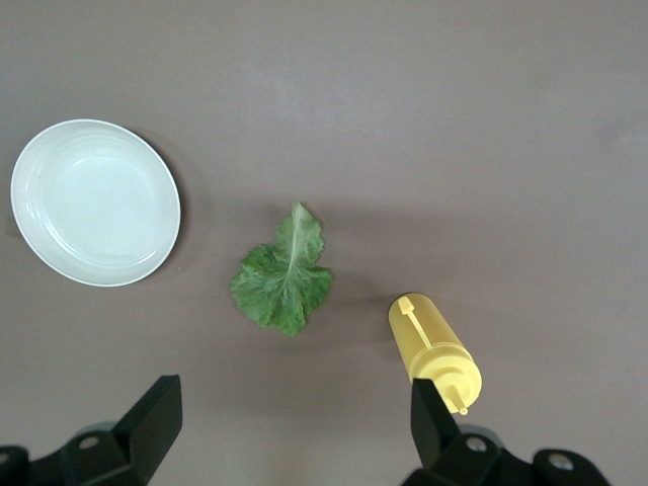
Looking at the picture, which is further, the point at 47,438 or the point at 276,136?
the point at 47,438

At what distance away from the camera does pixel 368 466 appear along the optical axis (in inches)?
22.45

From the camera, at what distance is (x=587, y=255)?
1.628 ft

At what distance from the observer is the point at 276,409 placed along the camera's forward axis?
1.798ft

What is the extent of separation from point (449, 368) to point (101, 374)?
18.25 inches

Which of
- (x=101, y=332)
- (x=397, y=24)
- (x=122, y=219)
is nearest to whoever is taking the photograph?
(x=397, y=24)

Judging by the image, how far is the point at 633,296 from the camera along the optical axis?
509 millimetres

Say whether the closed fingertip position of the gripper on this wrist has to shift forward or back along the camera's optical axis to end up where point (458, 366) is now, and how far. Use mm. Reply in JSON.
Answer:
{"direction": "forward", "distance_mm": 187}

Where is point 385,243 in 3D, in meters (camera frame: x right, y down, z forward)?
(0.074, -0.001, 0.493)

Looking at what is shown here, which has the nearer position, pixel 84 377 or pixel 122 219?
pixel 122 219

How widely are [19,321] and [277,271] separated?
0.36 m

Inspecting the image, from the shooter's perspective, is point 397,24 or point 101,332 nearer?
point 397,24

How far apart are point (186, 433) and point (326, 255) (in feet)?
1.09

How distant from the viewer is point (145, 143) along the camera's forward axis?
0.45 metres

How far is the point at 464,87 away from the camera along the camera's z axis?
0.45m

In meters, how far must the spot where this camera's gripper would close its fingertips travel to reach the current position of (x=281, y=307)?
0.34

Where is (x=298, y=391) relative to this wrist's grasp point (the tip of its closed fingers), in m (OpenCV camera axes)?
(-0.028, 0.144, 0.378)

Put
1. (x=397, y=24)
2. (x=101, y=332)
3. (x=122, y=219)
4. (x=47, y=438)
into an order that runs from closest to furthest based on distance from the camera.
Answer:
(x=397, y=24), (x=122, y=219), (x=101, y=332), (x=47, y=438)

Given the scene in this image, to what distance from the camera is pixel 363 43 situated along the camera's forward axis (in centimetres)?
43.9

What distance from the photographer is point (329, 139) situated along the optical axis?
46.3 cm

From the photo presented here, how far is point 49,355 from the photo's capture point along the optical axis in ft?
1.73

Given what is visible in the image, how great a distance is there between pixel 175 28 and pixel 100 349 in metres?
0.42

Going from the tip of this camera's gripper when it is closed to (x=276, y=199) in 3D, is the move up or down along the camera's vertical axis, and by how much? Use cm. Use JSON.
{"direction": "up", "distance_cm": 11.4}

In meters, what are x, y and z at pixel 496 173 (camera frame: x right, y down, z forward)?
(0.206, -0.086, 0.472)

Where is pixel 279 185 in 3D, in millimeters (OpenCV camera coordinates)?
(-57, -71, 476)

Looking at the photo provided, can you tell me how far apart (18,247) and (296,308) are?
0.36 meters

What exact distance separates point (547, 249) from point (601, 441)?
0.31 metres
